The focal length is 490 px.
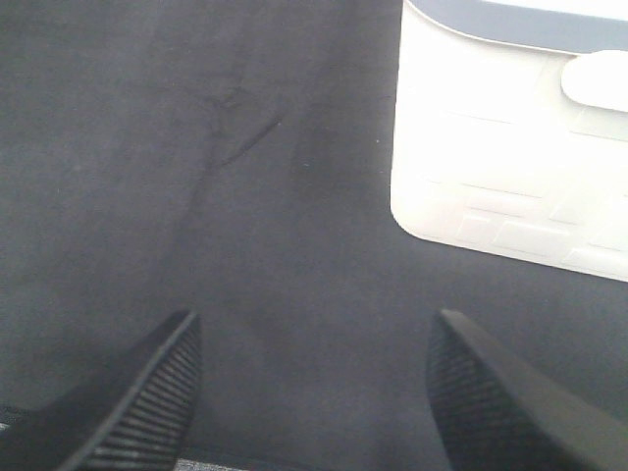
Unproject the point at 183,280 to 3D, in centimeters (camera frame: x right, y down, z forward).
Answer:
(-9.6, 4.5, 35.9)

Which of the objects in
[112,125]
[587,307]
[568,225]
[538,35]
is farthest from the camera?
[112,125]

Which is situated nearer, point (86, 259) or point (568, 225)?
point (568, 225)

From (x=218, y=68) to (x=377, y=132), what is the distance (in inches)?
6.89

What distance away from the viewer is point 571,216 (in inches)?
11.50

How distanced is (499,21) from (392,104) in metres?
0.261

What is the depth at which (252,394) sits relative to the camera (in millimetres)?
314

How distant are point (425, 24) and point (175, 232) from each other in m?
0.249

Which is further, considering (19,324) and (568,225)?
(19,324)

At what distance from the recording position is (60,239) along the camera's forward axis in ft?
1.250

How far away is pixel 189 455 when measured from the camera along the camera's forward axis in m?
0.295

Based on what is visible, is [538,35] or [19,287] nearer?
[538,35]

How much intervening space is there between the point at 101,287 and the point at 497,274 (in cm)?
28.6

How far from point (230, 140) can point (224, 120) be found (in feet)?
0.085

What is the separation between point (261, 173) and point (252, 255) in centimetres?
8.0

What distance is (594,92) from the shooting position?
0.690 feet

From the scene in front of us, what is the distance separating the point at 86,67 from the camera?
0.491m

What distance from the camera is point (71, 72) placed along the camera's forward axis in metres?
0.487

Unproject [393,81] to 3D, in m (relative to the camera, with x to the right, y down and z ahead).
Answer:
(0.076, -0.131, 0.471)

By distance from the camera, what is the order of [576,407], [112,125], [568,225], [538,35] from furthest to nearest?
1. [112,125]
2. [568,225]
3. [538,35]
4. [576,407]

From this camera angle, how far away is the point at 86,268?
1.203ft

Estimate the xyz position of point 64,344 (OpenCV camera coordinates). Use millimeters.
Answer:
(-169, 85, 335)

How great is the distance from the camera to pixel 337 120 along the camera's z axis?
1.459 ft
